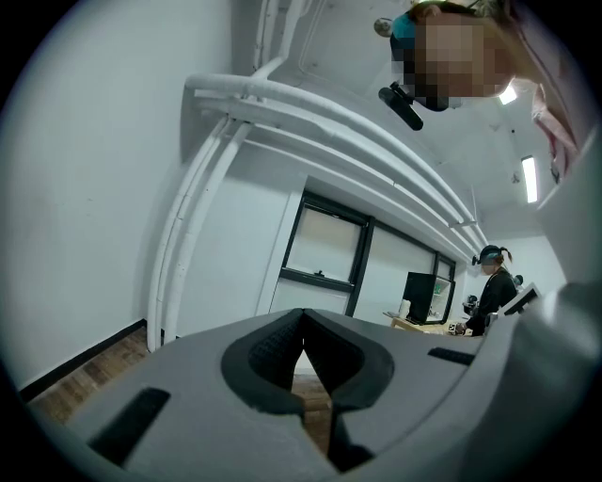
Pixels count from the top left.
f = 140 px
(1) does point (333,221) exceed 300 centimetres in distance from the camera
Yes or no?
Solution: no
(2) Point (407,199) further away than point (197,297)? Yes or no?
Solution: yes
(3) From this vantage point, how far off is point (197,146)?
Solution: 98 centimetres
